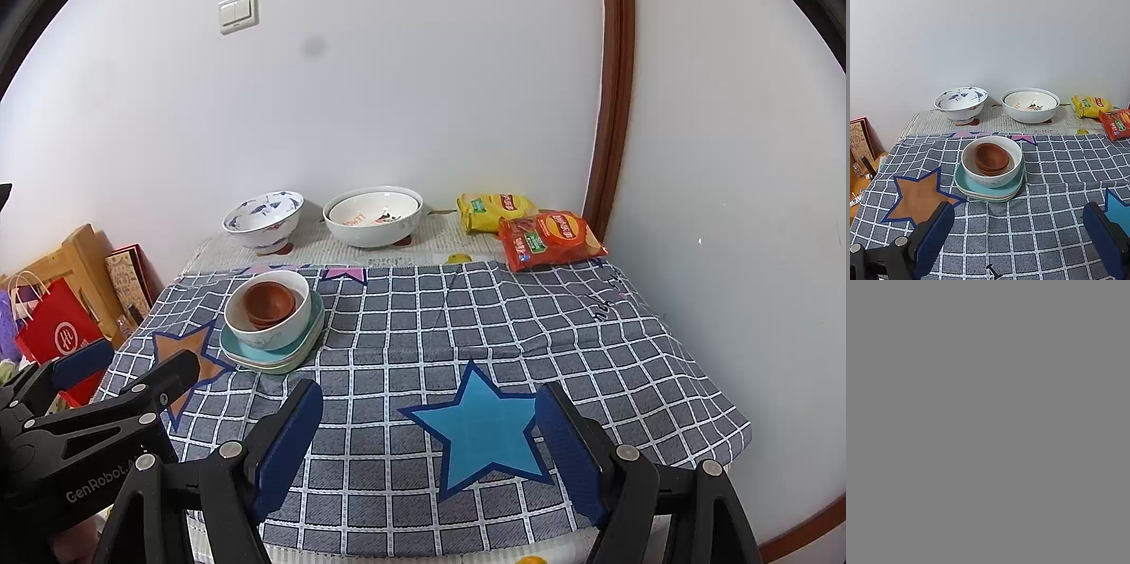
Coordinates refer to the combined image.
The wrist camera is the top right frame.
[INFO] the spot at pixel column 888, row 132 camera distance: 779 mm
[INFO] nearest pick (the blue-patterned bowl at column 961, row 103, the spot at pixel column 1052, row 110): the spot at pixel column 1052, row 110
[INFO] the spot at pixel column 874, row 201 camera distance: 344 mm
